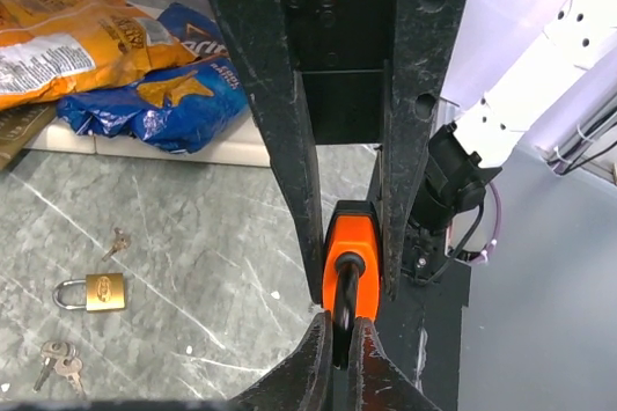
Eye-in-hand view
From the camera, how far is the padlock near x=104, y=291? 418 millimeters
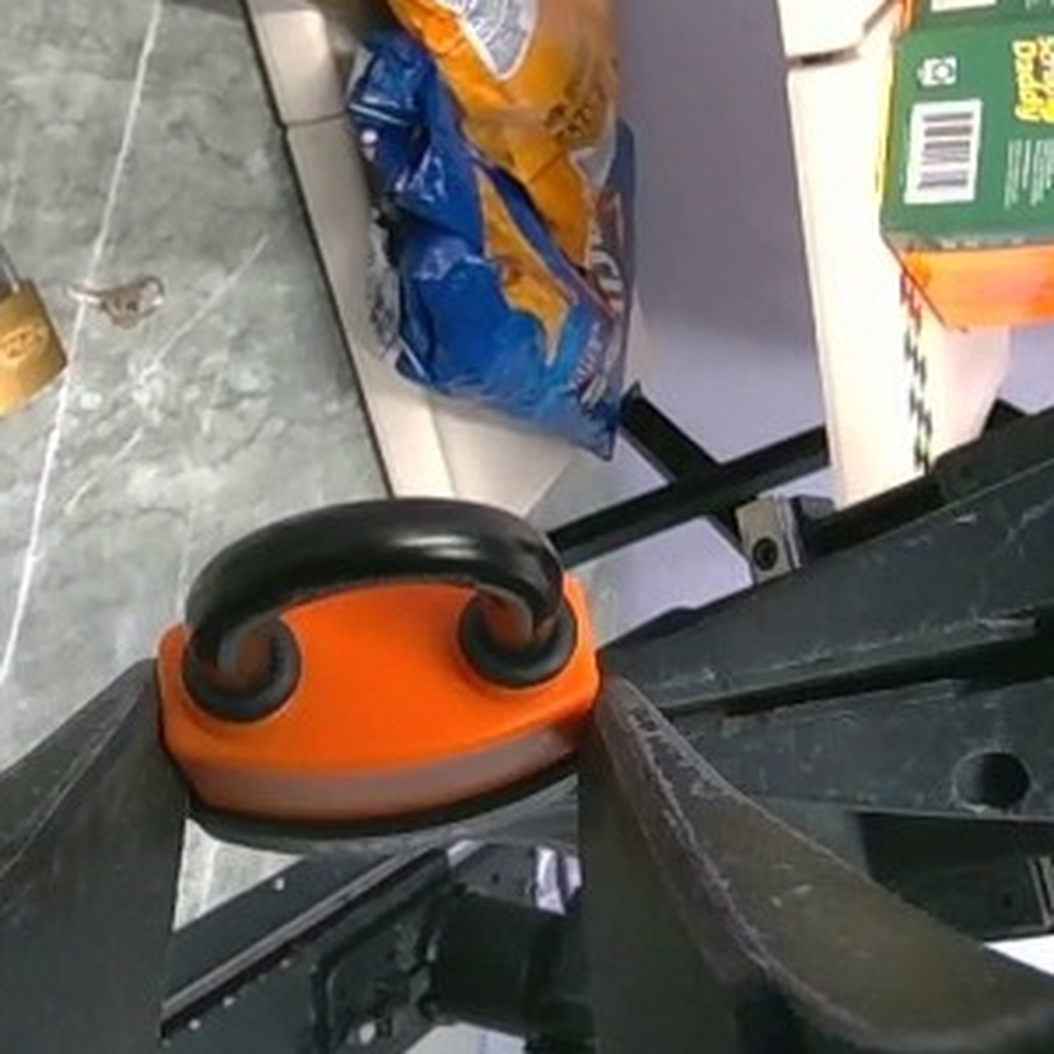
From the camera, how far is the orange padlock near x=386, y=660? 131 millimeters
